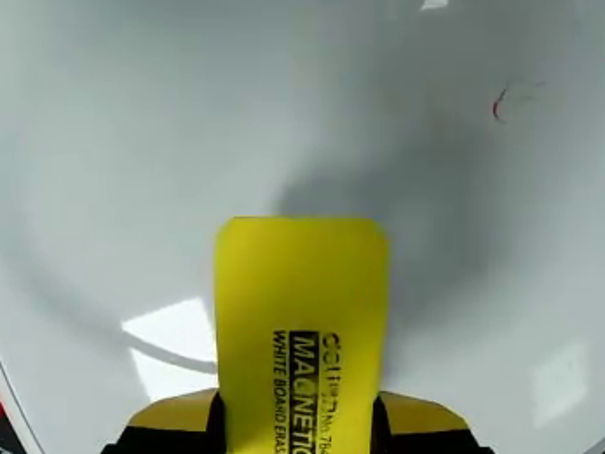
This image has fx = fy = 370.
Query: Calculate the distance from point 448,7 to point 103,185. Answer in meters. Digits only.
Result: 0.207
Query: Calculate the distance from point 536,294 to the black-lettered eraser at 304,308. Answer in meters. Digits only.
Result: 0.148
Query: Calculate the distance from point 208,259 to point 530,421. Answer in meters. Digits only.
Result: 0.209
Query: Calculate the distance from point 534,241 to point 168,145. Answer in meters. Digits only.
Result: 0.193
